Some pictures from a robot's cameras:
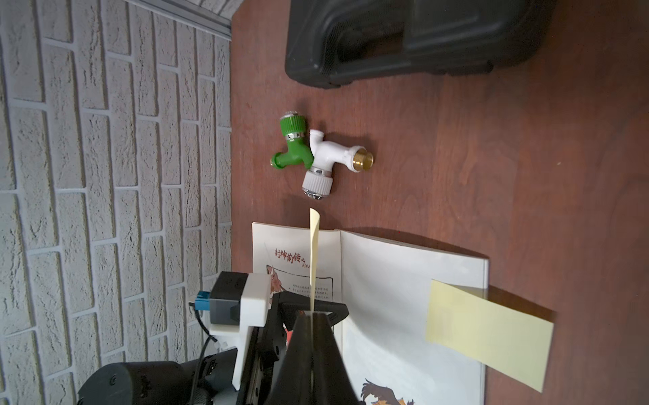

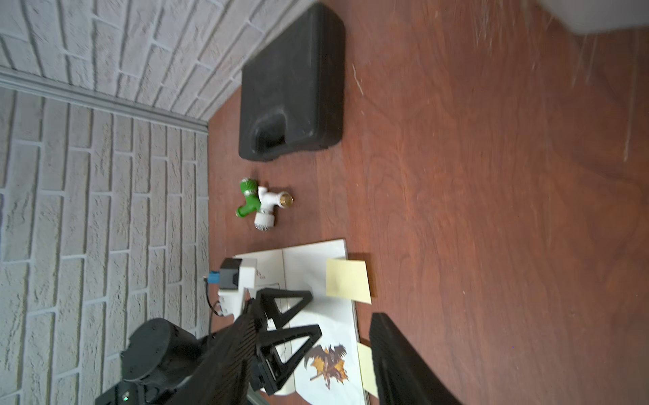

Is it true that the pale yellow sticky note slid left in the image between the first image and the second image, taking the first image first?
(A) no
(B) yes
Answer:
B
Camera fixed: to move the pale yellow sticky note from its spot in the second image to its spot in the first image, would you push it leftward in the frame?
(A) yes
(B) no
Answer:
B
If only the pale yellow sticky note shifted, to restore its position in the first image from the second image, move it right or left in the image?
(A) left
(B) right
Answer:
B
